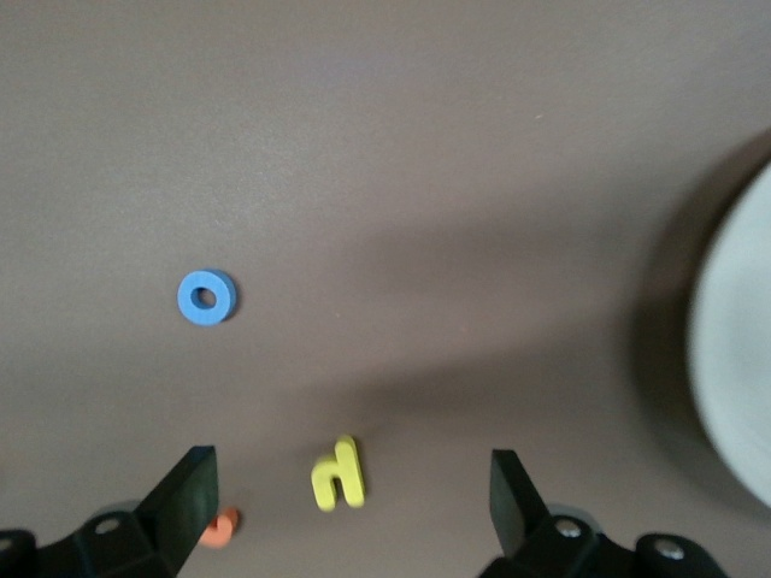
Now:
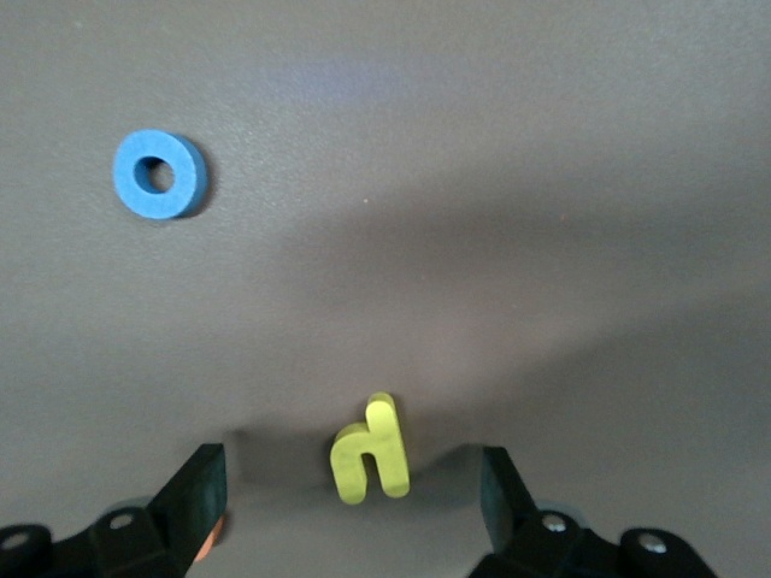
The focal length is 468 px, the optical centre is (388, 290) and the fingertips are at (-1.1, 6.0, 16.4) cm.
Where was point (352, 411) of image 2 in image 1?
[326, 446]
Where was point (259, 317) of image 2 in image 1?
[267, 384]
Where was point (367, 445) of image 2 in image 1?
[335, 471]
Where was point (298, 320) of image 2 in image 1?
[291, 386]
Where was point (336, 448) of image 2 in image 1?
[315, 473]
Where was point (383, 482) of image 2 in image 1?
[347, 497]
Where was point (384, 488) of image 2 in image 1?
[348, 501]
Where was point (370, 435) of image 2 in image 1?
[337, 464]
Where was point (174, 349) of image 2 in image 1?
[209, 406]
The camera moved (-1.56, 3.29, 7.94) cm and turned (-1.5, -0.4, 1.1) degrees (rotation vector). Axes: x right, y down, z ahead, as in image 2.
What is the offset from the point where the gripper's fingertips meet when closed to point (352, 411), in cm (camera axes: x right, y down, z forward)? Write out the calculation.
Same point in image 1: (326, 446)
Lens distortion: small, but there's too little parallax to triangulate reliably
Estimated depth: about 15.2 cm
Right of the camera = (x - centre x) * depth / focal length = (352 - 388) * 15.2 / 468 = -1.2 cm
Down from the camera = (y - centre y) * depth / focal length = (411 - 290) * 15.2 / 468 = 3.9 cm
From the fingertips = (right, down, depth) - fingertips = (-1.2, 3.9, 15.2) - (-1.1, 6.0, 16.4) = (-0.1, -2.1, -1.2) cm
Is that point where the fingertips would close? no
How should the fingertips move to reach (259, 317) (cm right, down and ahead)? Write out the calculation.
Same point in image 1: (267, 384)
Lens distortion: small
Corrected for the turn = (267, 384) rotated by (1.5, 0.4, -1.1) degrees = (273, 373)
Disparity in y = 373 - 317 = 56 px
Pixels from centre = 373 - 290 = 83 px
Depth = (focal length * move down - pixels from centre * move ahead) / disparity = (468 * 3.29 - 83 * 7.94) / 56 = (1539.72 - 659.02) / 56 = 880.7 / 56 = 15.7 cm
Right of the camera = (x - centre x) * depth / focal length = (259 - 388) * 15.7 / 468 = -4.3 cm
Down from the camera = (y - centre y) * depth / focal length = (317 - 290) * 15.7 / 468 = 0.9 cm
From the fingertips = (right, down, depth) - fingertips = (-4.3, 0.9, 15.7) - (-1.1, 6.0, 16.4) = (-3.2, -5.1, -0.7) cm
Is that point where the fingertips would close? no
